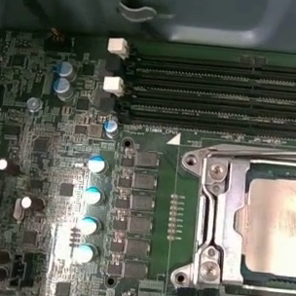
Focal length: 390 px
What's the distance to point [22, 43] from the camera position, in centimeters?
20.9
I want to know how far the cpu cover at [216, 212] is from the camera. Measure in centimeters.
17.7
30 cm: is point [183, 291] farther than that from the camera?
No.
